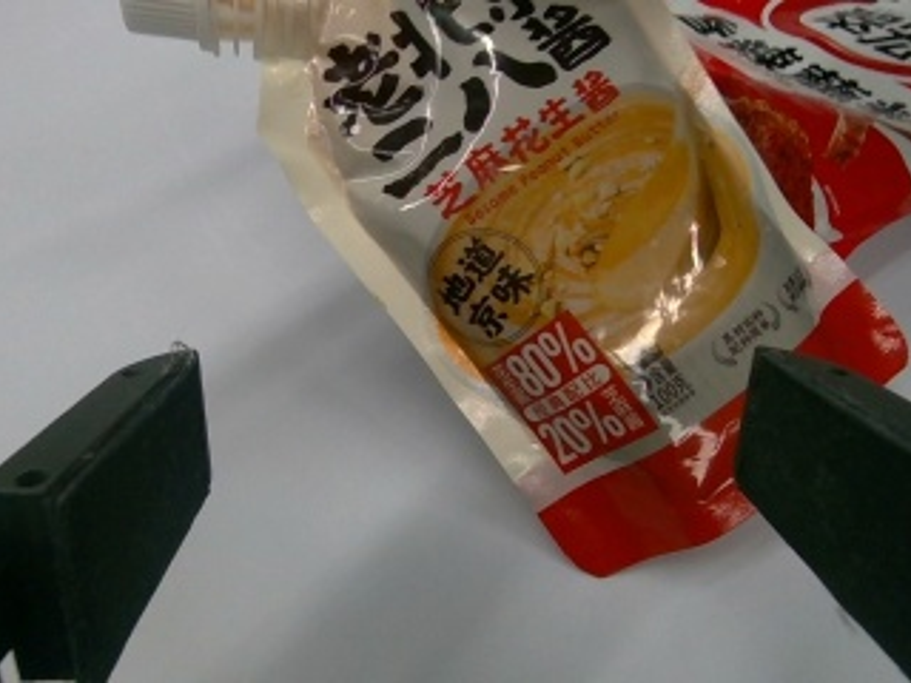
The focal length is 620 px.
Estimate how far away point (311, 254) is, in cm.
20.1
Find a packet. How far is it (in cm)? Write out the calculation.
Position in the image: (508, 140)
Edge pixels: (384, 302), (690, 51)
Apparent size = sqrt((690 - 384)^2 + (302 - 51)^2) = 396 px
True size: about 8.5 cm
Distance from the camera = focal length * true size / apparent size = 620 * 8.5 / 396 = 13.3 cm
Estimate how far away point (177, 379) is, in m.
0.086
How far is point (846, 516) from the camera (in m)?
0.070
